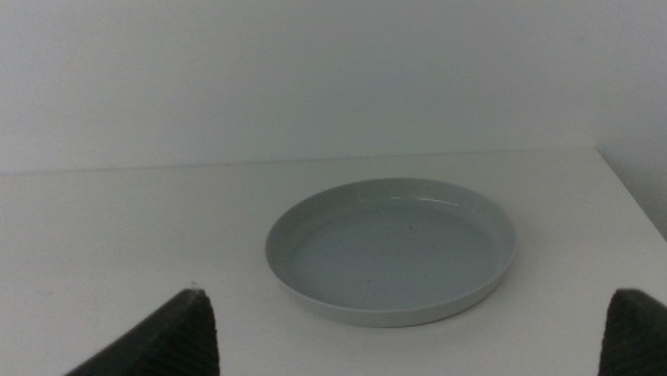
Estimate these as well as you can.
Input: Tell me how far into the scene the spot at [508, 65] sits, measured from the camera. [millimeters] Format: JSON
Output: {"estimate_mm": 605}
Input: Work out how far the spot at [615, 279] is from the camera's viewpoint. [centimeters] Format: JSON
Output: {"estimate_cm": 44.2}
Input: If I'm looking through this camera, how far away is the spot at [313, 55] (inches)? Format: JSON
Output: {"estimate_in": 24.2}
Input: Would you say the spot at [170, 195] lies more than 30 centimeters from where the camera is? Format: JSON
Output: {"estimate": true}
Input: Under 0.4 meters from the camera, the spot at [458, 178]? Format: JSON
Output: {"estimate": false}
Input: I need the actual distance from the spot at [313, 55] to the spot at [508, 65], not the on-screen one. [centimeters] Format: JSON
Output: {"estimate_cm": 19.0}
